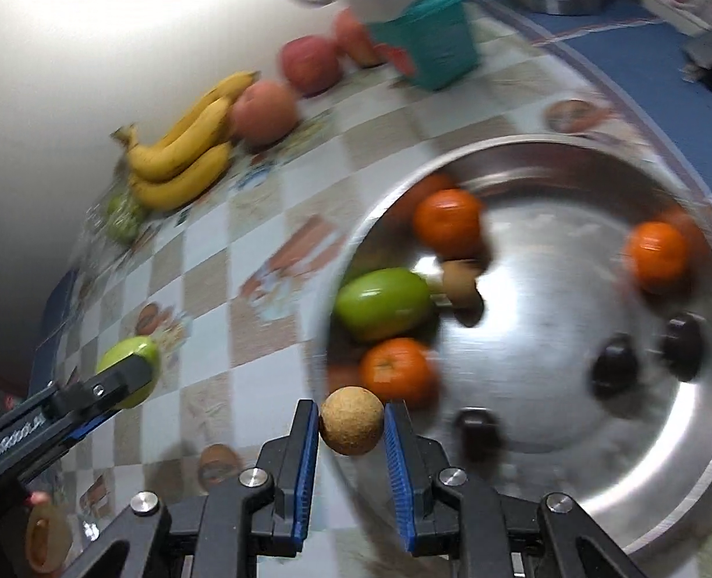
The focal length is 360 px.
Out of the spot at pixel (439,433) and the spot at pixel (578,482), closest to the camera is the spot at pixel (578,482).
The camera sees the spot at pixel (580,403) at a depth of 15 centimeters.
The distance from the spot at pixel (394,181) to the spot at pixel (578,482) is 23 centimeters.
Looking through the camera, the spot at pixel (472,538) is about 5 centimeters away.
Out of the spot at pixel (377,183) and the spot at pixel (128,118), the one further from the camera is the spot at pixel (128,118).
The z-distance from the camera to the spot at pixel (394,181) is 26 centimeters.
